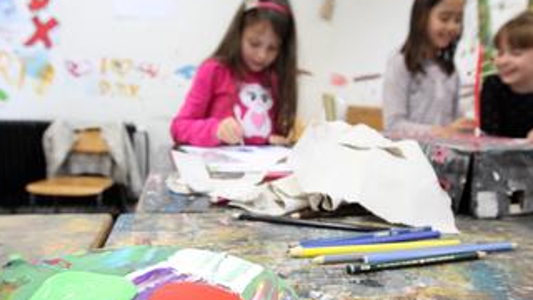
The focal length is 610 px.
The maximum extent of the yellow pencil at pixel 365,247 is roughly 16.7 cm.
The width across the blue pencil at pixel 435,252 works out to 0.6 cm.
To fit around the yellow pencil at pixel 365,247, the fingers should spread 0.8 cm.
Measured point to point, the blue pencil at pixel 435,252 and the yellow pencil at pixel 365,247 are 6.7 cm apart.
